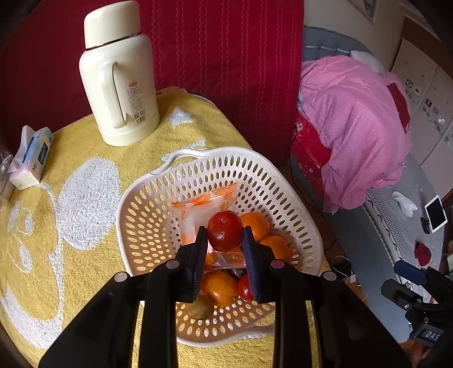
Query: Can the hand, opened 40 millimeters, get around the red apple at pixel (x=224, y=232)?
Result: Yes.
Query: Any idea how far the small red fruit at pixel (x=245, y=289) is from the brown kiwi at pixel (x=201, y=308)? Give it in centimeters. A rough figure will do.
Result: 4 centimeters.
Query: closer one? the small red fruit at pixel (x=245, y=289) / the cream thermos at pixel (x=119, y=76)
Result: The small red fruit.
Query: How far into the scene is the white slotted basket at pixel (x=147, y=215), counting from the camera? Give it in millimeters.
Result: 173 millimeters.
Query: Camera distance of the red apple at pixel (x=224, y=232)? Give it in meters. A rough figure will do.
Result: 0.11 meters.
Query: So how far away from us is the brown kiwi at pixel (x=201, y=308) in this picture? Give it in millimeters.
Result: 123 millimeters.
